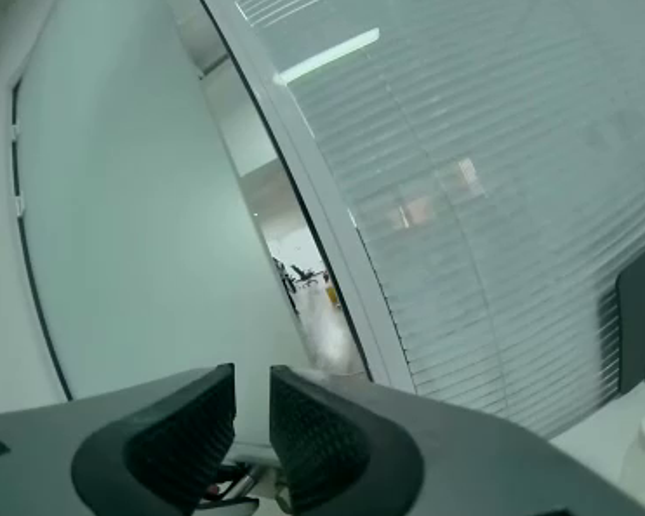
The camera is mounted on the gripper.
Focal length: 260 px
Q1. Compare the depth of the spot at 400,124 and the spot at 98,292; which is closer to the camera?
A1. The spot at 400,124 is closer.

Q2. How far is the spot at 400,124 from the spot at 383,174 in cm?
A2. 8.1 cm

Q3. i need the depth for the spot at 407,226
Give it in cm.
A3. It's roughly 37.4 cm from the lens.

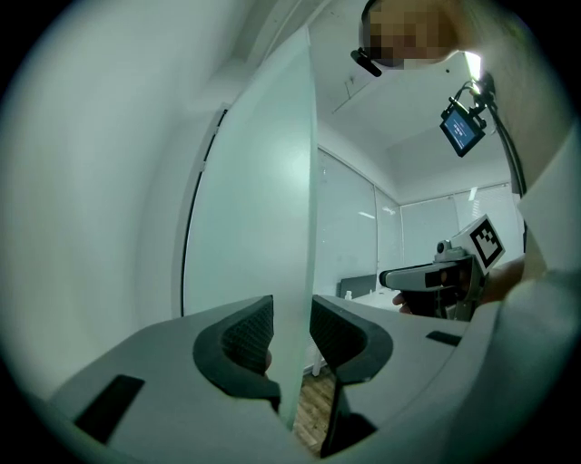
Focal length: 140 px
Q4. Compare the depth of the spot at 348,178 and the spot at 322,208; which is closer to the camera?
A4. The spot at 322,208 is closer.

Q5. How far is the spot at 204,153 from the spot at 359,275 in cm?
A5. 178.7 cm

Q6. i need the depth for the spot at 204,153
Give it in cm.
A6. It's roughly 71.6 cm from the lens.

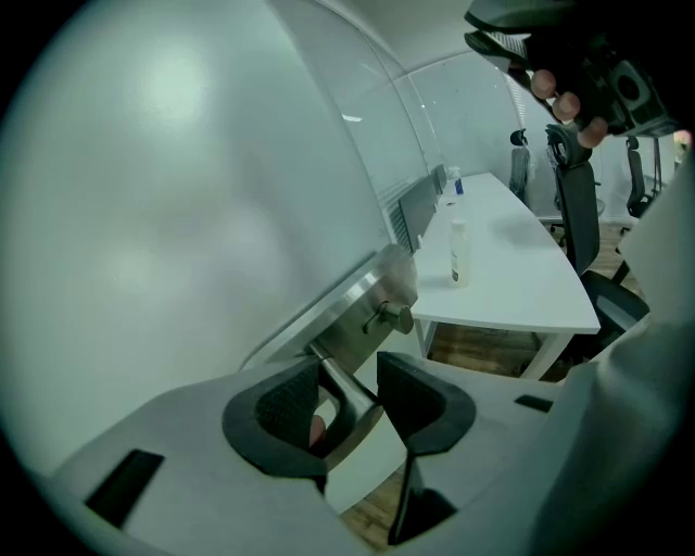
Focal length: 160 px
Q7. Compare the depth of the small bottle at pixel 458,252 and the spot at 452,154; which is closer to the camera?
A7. The small bottle at pixel 458,252 is closer.

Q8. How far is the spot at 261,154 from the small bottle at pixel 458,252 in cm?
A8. 45.4 cm

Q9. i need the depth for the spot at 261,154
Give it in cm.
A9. It's roughly 19.1 cm from the lens.

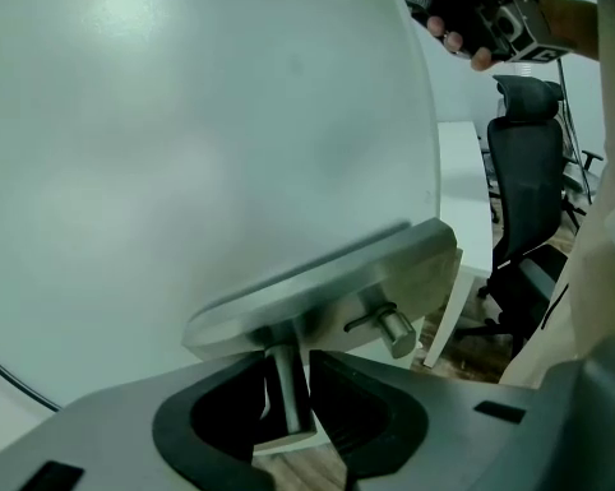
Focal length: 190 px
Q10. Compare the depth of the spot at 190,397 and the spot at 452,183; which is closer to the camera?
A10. The spot at 190,397 is closer.

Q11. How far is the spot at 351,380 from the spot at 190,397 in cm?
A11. 5.8 cm

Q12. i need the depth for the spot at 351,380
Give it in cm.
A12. It's roughly 6.3 cm from the lens.

